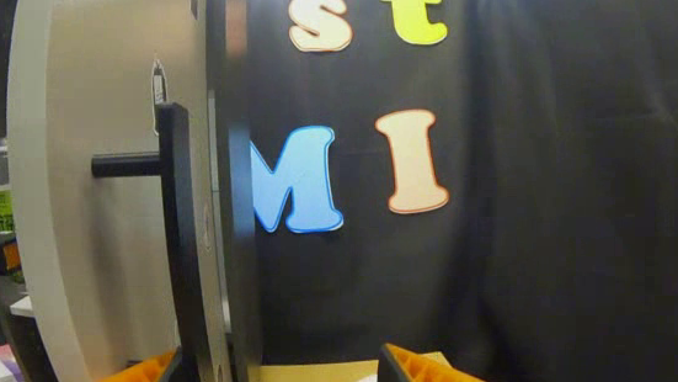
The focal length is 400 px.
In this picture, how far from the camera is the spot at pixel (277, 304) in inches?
34.5 inches
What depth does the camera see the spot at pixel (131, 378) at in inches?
4.1 inches
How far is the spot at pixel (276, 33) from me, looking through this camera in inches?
38.4 inches
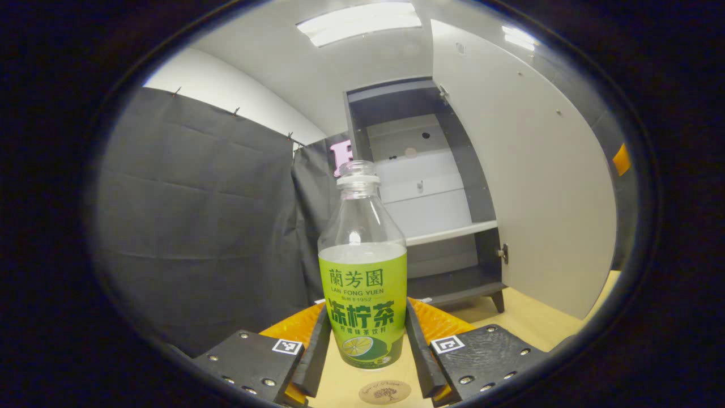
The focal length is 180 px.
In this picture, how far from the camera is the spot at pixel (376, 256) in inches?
4.0 inches
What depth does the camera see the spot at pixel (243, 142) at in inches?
39.2 inches
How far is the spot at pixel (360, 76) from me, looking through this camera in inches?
65.2 inches
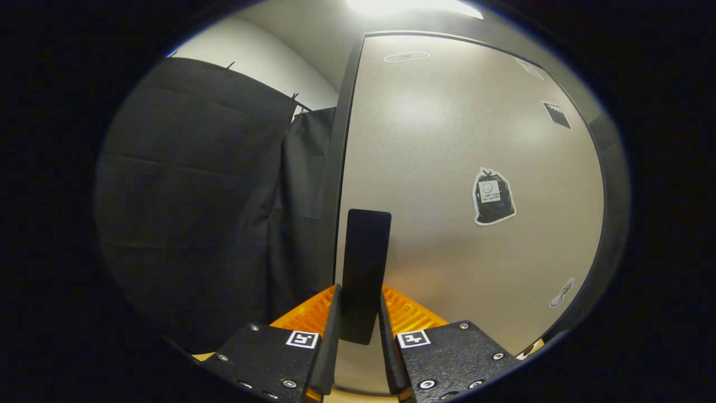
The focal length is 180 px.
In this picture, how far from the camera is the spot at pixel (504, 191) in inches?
4.5 inches
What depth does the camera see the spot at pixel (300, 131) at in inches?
37.7 inches
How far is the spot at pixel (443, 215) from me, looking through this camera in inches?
5.3 inches
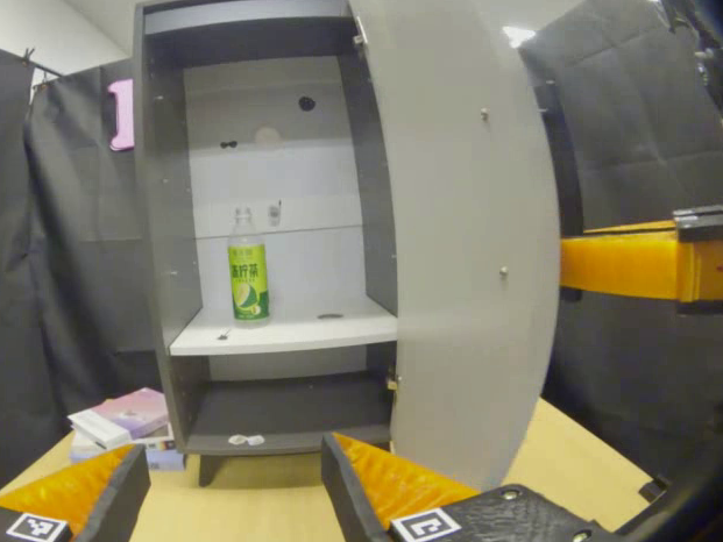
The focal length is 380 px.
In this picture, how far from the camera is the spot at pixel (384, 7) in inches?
15.2 inches
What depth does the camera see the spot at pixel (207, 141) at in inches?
28.8 inches
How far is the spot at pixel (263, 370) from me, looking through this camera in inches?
32.6 inches
